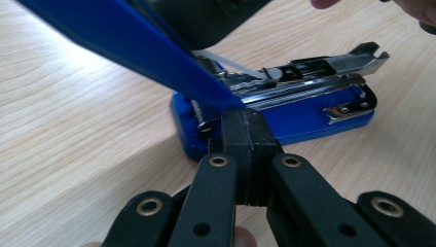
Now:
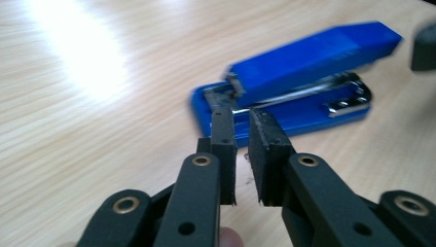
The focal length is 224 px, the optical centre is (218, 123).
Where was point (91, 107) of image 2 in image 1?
[58, 106]
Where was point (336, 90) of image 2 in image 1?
[337, 93]
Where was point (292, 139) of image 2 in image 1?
[287, 147]
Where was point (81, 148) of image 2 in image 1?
[42, 156]
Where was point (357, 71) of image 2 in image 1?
[360, 72]
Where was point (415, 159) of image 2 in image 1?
[420, 172]
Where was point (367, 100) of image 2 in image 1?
[370, 105]
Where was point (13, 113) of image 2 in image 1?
out of view
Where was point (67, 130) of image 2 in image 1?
[27, 133]
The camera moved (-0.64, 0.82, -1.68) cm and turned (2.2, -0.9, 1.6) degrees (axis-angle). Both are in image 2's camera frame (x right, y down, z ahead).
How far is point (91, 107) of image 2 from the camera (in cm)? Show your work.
In image 1: (58, 106)
Lens distortion: small
Without the rotation = (58, 106) rotated by (-2.2, 0.9, -1.6) degrees = (63, 119)
Parallax in x = 63 - 91 = -28 px
Pixels from centre = 63 - 218 = -155 px
Depth = (focal length * move right - pixels from centre * move ahead) / parallax = (224 * (-0.64) - (-155) * (-1.68)) / (-28) = (-143.36 - 260.4) / (-28) = -403.76 / (-28) = 14.4 cm
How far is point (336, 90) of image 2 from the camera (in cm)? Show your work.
In image 1: (337, 93)
Lens distortion: small
Without the rotation = (337, 93) rotated by (-2.2, 0.9, -1.6) degrees = (340, 98)
Parallax in y = 98 - 90 = 8 px, too small to triangulate
Depth ~ 16.5 cm
